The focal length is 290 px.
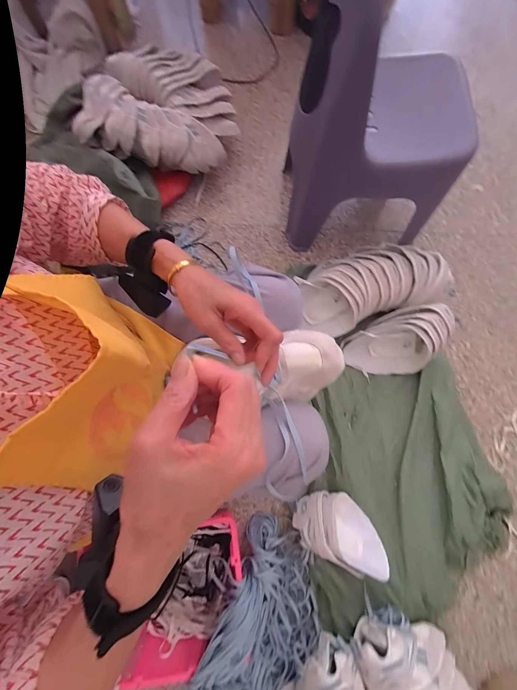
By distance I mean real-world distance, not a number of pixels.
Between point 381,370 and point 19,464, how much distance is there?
2.761 feet

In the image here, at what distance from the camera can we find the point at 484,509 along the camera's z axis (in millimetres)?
751

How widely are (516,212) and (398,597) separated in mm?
1282

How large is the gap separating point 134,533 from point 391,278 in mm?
783

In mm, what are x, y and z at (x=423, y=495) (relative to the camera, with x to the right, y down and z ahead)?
(449, 409, 784)

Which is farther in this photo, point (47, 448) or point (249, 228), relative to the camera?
point (249, 228)

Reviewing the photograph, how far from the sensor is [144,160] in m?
0.874

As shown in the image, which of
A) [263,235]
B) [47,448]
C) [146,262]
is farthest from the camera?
[263,235]

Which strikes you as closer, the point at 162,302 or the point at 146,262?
the point at 146,262

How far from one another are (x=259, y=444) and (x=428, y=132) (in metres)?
0.990

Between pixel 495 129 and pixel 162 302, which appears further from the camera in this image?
pixel 495 129

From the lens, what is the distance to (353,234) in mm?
961

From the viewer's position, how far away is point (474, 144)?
73.8cm

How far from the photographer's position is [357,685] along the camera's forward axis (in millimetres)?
605

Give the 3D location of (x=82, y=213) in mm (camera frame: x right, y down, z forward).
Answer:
(-199, -149, 327)

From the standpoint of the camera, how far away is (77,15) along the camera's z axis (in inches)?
34.01

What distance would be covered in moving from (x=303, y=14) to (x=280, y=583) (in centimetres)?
166.4

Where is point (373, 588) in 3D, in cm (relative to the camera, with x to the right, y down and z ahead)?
(30.7, 65.2, 77.4)

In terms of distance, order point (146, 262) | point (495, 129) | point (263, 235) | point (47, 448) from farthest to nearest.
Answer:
1. point (495, 129)
2. point (263, 235)
3. point (146, 262)
4. point (47, 448)

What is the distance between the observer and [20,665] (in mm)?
208

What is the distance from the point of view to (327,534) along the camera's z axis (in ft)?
2.215

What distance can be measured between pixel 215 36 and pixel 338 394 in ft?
4.126

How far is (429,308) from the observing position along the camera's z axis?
2.551ft
